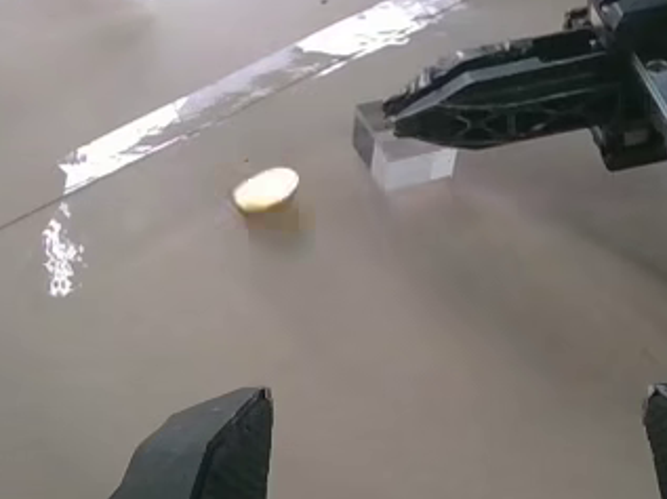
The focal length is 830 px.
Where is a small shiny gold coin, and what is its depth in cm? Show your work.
Location: (268, 190)
Edges: (234, 201), (298, 180)
Apparent size = √((298 - 234)² + (201 - 180)²) = 67 px
True size ≈ 2.4 cm
Distance = focal length × true size / apparent size = 830 × 2.4 / 67 = 29.7 cm
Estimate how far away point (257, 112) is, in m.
0.32
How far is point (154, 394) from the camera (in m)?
0.24
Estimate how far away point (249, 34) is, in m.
0.35
